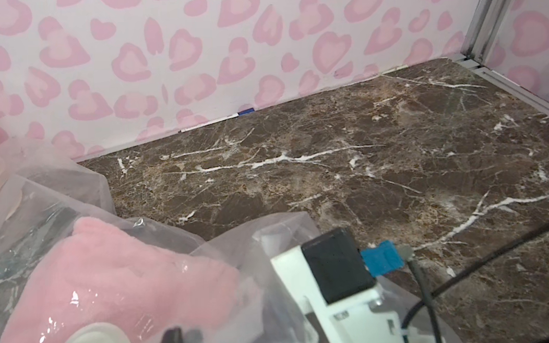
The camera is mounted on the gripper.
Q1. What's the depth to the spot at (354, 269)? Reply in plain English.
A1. By my estimate, the spot at (354, 269) is 19.6 centimeters from the camera.

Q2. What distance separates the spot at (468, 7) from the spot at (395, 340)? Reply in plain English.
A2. As the crow flies, the spot at (468, 7) to the spot at (395, 340) is 70.7 centimeters.

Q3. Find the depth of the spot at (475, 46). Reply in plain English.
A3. The spot at (475, 46) has a depth from the camera of 77.6 centimeters.

